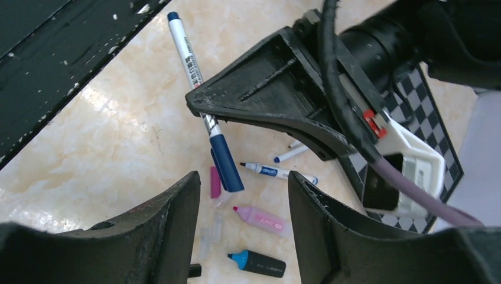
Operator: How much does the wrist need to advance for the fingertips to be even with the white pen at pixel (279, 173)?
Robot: Roughly 132 millimeters.
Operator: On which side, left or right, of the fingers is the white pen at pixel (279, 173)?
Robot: Looks like right.
